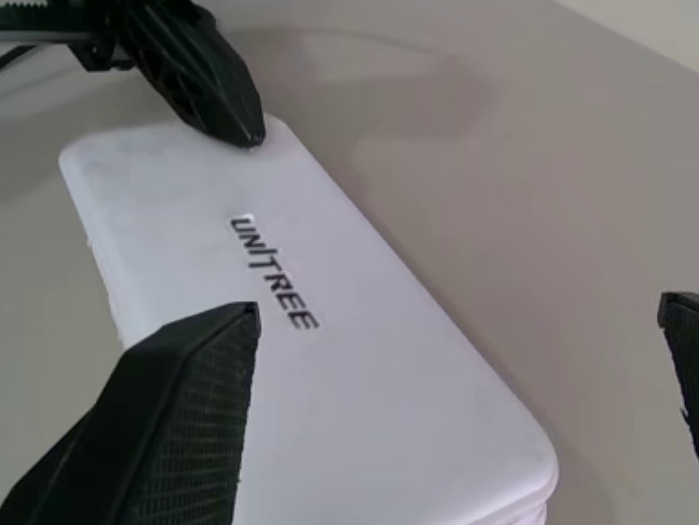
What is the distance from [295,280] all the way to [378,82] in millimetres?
150

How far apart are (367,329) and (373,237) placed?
0.043 meters

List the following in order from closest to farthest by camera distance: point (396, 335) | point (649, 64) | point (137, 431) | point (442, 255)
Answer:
point (137, 431), point (396, 335), point (442, 255), point (649, 64)

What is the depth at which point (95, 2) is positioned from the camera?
285mm

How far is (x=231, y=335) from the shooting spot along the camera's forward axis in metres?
0.091

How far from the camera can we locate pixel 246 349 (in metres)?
0.098

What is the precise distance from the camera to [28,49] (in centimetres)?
39.1

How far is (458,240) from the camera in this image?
26.2 centimetres

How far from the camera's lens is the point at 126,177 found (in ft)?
0.883

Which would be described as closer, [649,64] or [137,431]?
[137,431]

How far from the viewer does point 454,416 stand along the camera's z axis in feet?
0.616

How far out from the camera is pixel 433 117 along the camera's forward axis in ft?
1.053

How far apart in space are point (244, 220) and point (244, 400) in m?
0.160

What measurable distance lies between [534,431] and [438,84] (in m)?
0.203

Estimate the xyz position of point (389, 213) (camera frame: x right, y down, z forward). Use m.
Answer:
(0.016, -0.019, 0.279)

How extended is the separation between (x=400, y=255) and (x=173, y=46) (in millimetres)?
119

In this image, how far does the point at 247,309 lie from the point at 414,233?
0.567ft

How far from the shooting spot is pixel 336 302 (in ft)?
0.728

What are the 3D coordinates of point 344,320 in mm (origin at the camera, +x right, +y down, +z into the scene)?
(-1, 17, 216)

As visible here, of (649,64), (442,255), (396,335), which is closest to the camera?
(396,335)

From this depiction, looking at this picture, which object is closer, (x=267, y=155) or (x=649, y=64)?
(x=267, y=155)

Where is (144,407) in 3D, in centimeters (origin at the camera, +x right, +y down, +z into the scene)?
(-2.0, 1.4, 7.1)

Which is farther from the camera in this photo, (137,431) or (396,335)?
(396,335)
